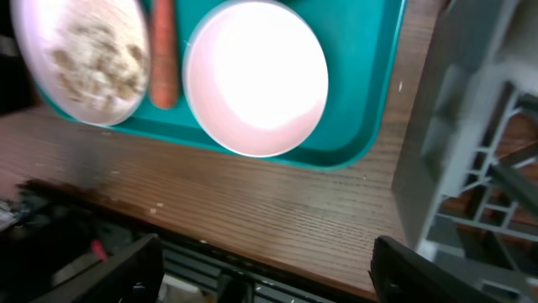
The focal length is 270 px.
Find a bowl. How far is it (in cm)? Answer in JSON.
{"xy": [256, 78], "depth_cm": 24.4}
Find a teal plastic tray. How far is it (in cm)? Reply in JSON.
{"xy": [356, 25], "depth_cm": 21.8}
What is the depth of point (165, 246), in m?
0.370
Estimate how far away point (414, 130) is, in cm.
21.1
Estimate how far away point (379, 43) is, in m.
0.215
